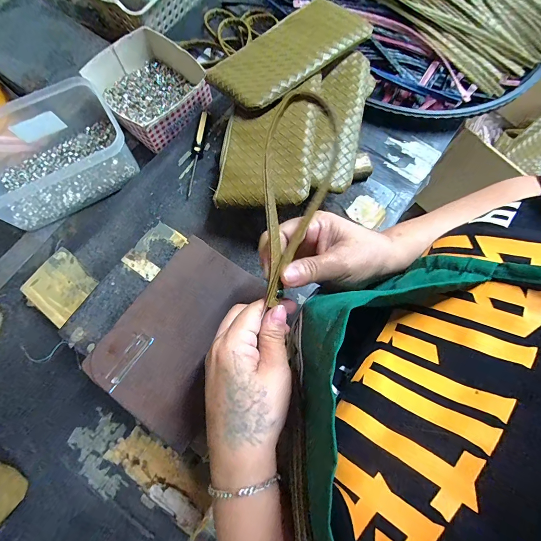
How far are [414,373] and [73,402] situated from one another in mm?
382

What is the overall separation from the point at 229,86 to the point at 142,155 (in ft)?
0.592

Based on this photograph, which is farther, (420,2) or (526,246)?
(420,2)

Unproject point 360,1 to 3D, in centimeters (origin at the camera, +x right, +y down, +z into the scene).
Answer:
(14.5, -43.1, 49.6)

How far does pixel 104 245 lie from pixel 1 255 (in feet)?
0.515

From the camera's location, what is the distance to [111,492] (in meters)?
0.346

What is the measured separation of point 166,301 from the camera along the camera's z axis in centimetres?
33.0

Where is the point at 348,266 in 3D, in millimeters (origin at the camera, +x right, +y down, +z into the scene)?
(58, -3, 232)

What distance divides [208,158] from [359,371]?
0.357 meters

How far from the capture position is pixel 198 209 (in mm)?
419

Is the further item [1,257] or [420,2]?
[420,2]

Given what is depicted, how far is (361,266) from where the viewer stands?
237mm

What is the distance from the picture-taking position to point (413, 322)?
0.669 ft

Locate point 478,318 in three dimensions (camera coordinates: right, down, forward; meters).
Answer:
(0.122, 0.028, 0.181)

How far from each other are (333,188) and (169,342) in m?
0.246

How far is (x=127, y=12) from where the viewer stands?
46.6 centimetres

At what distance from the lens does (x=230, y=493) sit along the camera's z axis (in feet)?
0.587

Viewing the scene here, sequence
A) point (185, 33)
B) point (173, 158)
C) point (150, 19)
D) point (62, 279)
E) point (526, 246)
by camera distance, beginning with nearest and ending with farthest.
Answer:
1. point (526, 246)
2. point (62, 279)
3. point (173, 158)
4. point (150, 19)
5. point (185, 33)

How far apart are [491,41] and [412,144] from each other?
192mm

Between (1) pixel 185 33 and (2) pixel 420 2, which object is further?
(1) pixel 185 33

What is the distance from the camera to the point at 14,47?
49.1 centimetres

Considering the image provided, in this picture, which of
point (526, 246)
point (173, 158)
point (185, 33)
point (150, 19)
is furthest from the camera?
point (185, 33)

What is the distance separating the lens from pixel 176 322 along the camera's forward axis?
1.059ft
